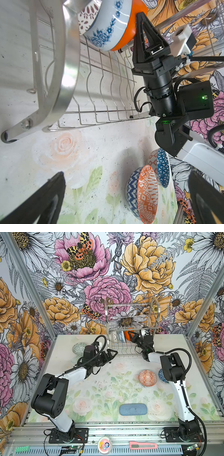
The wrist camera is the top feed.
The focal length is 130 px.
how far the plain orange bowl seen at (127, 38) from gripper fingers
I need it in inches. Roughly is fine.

9 inches

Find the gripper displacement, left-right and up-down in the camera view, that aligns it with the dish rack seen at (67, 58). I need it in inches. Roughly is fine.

Left by 1 inch and up by 3 inches

